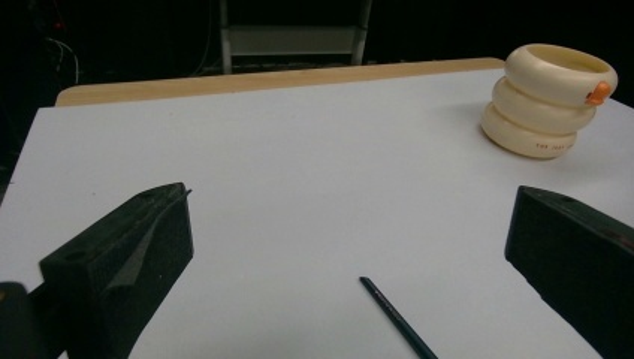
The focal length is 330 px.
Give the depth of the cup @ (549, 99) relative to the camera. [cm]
Depth: 32.0 cm.
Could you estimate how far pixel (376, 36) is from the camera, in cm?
About 187.0 cm from the camera.
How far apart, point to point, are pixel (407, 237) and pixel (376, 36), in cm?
184.9 cm
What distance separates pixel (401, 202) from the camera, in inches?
Estimated at 11.5 in.
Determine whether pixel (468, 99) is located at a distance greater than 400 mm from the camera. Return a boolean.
true
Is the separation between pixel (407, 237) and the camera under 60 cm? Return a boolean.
true
